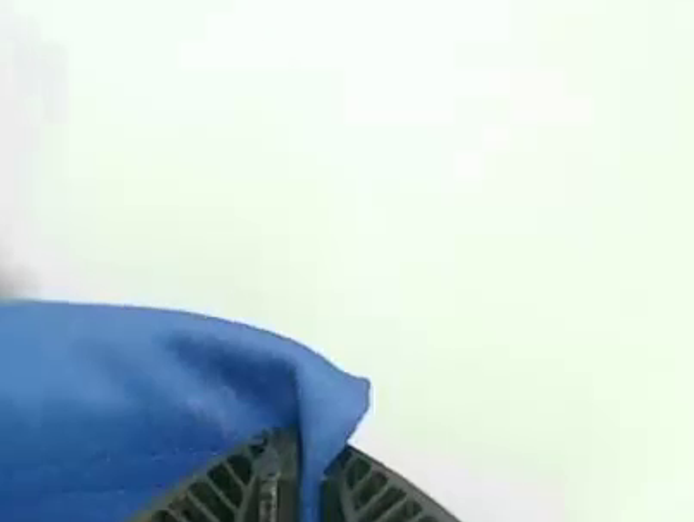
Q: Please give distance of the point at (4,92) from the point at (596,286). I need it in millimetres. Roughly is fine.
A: approximately 371 mm
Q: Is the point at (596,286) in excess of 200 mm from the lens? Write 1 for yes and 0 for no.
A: 1
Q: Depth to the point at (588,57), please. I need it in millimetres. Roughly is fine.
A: approximately 411 mm
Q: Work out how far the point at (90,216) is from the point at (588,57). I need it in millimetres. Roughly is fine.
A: approximately 323 mm
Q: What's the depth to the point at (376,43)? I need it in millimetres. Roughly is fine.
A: approximately 438 mm
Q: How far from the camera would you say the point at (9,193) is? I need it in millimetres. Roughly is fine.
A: approximately 524 mm
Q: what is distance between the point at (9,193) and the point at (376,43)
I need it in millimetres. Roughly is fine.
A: approximately 265 mm
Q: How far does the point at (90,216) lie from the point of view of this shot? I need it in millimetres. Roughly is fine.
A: approximately 521 mm
